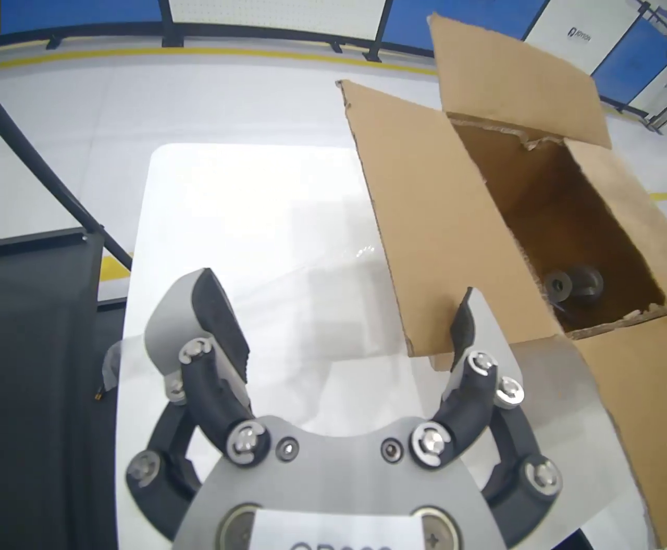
Would you say the spot at <129, 240> lies more than 55 inches from where the camera is?
Answer:
no
Give the depth of the spot at <247, 228> relative to the camera. Reply in plain English.
Answer:
The spot at <247, 228> sits about 12.8 inches away.
What's the depth to the spot at <381, 27>? Reply in plain English.
Answer:
It's roughly 71.0 inches from the lens.
What's the camera's distance to the spot at <612, 279>? Reply in plain English.
Answer:
Close to 12.9 inches.
Estimate the true distance between the spot at <410, 48> and the spot at <327, 104>. Reply in plain English.
Answer:
~45.7 inches
distance camera the spot at <544, 292>
Reply in plain English.
Answer:
It's about 14.8 inches away.
